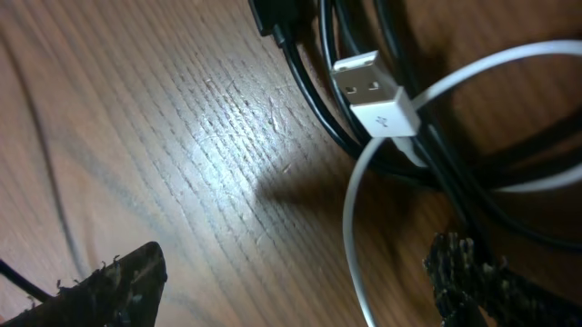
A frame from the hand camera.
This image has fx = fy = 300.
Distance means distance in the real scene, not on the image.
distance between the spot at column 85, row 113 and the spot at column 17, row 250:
12 cm
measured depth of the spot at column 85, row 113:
14 cm
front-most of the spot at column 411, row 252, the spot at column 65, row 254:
the spot at column 411, row 252
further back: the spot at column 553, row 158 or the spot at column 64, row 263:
the spot at column 64, row 263
